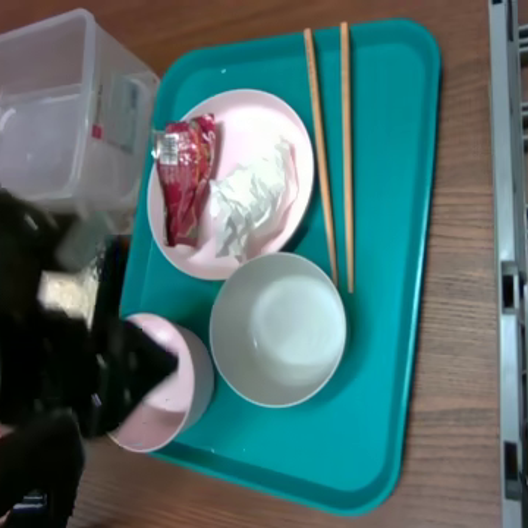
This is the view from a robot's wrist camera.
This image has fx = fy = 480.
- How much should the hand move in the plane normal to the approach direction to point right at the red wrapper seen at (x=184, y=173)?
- Aligning the claw with the red wrapper seen at (x=184, y=173) in the gripper's own frame takes 119 millimetres left and 45 millimetres down.
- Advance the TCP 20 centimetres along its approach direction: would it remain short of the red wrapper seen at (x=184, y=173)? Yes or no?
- yes
